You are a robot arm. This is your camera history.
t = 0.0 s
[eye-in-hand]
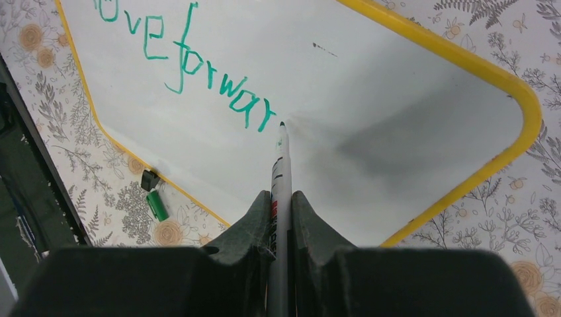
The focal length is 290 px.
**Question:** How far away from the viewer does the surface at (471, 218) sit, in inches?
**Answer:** roughly 13.0 in

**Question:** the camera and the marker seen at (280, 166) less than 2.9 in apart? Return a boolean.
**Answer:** false

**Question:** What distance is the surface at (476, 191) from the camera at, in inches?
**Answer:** roughly 13.0 in

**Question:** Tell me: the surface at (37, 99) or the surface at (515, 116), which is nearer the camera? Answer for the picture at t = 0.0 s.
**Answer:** the surface at (515, 116)

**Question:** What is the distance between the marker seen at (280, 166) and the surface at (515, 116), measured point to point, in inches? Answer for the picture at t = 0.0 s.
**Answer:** roughly 4.3 in

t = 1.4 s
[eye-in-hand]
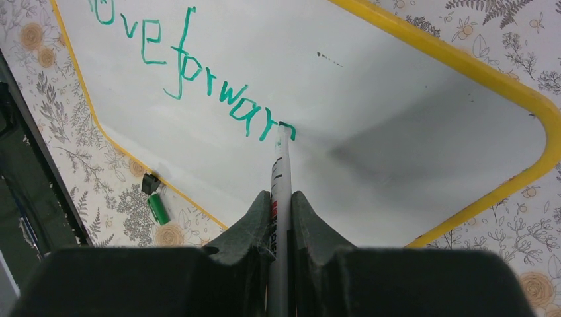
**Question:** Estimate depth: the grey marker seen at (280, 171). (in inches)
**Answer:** roughly 5.7 in

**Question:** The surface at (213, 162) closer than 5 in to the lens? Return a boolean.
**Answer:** false

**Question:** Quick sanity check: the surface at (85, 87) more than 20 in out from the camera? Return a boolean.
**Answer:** false

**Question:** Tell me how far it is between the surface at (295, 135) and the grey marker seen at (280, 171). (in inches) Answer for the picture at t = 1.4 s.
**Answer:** roughly 1.8 in

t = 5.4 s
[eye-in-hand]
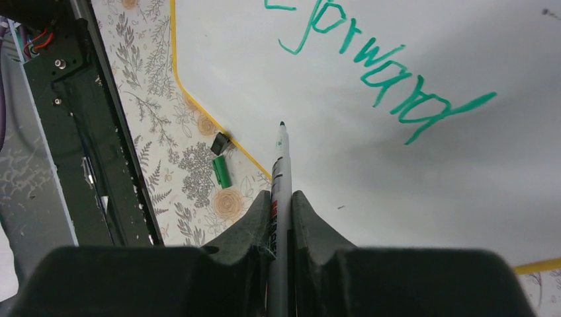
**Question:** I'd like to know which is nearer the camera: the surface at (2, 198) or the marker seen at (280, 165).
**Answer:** the marker seen at (280, 165)

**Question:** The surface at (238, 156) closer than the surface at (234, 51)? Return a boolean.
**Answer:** false

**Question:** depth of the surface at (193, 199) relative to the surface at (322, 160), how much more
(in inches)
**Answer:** roughly 5.0 in

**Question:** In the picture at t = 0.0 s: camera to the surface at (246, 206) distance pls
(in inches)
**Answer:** roughly 11.6 in

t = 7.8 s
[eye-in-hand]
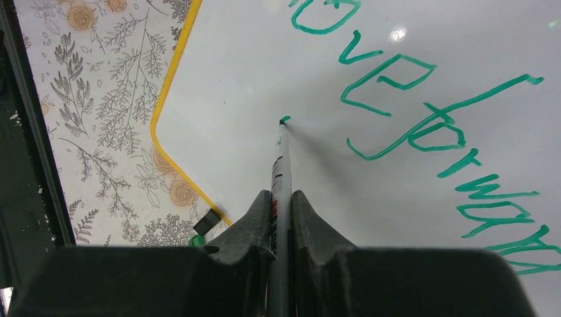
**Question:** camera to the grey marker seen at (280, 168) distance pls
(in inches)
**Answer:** roughly 5.8 in

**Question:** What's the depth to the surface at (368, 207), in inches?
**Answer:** roughly 7.2 in

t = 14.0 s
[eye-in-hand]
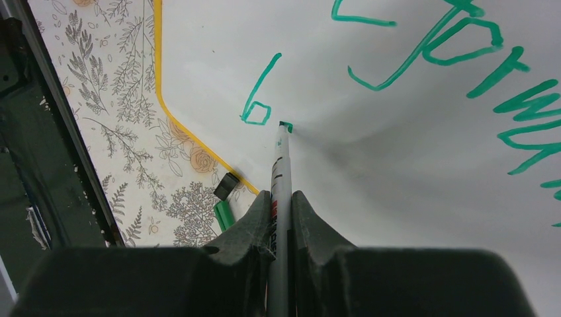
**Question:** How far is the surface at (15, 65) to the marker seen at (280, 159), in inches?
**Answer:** roughly 13.1 in

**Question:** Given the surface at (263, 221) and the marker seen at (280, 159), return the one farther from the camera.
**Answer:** the marker seen at (280, 159)

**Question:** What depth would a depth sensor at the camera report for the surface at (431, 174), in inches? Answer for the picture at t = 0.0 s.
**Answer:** roughly 6.4 in

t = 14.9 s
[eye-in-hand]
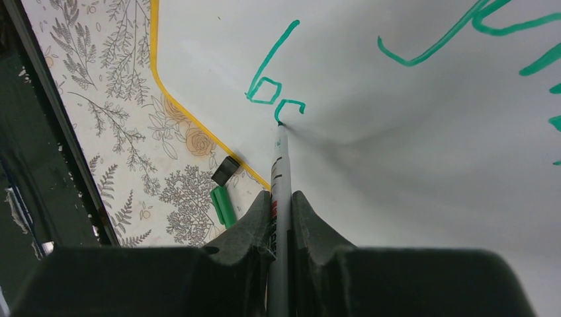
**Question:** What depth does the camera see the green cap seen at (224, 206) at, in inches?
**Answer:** roughly 10.3 in

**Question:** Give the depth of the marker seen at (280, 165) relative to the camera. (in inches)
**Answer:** roughly 5.8 in

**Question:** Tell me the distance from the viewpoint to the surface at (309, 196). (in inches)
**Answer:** roughly 8.5 in

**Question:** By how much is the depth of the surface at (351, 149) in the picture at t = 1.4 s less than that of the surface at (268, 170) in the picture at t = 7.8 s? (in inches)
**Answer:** 1.8 in

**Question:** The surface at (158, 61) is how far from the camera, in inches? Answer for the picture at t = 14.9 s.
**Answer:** roughly 8.6 in

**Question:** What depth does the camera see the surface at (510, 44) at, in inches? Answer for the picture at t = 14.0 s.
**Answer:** roughly 3.9 in

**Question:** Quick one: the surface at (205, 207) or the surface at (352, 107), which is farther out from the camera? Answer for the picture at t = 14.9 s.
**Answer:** the surface at (205, 207)

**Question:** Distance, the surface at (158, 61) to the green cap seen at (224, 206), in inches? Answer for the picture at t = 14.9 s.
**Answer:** roughly 5.2 in

